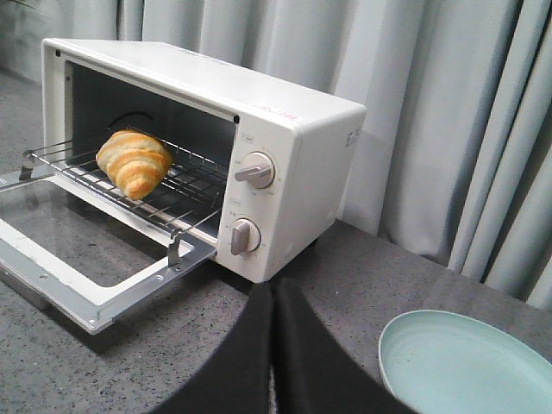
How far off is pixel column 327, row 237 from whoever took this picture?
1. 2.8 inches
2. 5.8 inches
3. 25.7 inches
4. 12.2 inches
3
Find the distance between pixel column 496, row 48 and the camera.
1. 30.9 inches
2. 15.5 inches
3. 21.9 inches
3
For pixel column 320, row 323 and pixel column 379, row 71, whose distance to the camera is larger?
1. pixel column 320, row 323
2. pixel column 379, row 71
2
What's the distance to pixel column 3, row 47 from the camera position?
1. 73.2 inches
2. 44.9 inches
2
